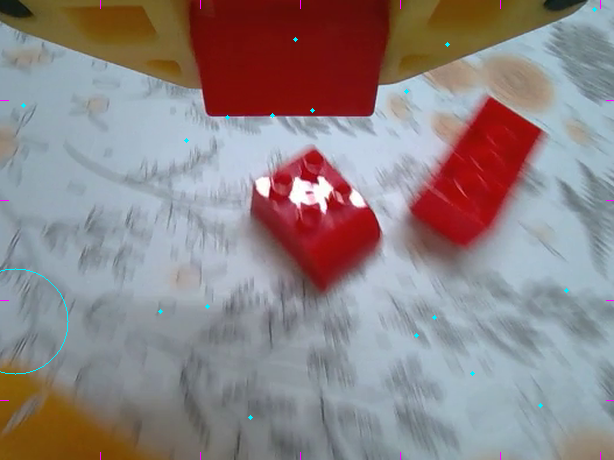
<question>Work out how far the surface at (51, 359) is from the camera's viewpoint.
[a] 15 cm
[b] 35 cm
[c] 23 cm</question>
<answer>[a] 15 cm</answer>
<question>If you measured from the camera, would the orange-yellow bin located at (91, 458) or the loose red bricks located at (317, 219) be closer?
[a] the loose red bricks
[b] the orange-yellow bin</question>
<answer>[b] the orange-yellow bin</answer>
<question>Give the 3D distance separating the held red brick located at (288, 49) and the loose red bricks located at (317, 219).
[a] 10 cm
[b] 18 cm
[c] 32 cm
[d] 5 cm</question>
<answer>[a] 10 cm</answer>
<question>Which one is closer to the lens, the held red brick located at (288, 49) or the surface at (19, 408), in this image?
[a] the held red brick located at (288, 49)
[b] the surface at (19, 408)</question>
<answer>[a] the held red brick located at (288, 49)</answer>
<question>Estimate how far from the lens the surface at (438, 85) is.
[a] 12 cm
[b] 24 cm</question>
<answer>[b] 24 cm</answer>
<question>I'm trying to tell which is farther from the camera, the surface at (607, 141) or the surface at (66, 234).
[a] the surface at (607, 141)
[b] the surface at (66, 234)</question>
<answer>[a] the surface at (607, 141)</answer>
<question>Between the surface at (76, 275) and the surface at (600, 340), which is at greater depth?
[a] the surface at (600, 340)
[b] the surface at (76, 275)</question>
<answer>[a] the surface at (600, 340)</answer>
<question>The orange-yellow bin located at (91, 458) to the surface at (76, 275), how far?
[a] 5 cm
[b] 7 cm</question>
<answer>[b] 7 cm</answer>
